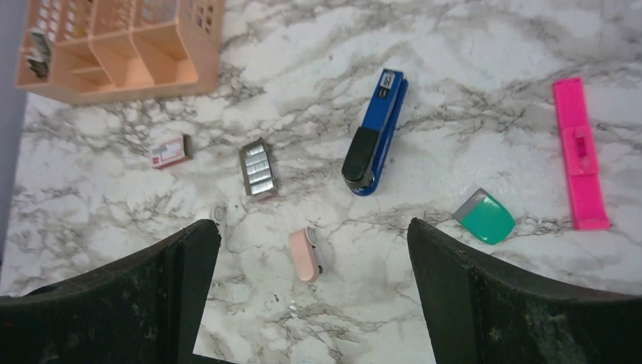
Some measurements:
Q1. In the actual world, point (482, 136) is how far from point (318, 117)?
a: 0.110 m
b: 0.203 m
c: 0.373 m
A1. b

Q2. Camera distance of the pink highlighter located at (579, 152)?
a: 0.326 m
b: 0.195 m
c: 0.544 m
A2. a

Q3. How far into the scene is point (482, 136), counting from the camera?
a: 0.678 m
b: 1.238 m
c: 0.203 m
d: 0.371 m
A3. d

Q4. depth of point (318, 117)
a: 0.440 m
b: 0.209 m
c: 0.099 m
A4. a

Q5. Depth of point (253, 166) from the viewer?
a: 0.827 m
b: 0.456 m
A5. b

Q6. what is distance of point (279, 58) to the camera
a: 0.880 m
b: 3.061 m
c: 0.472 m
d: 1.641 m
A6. c

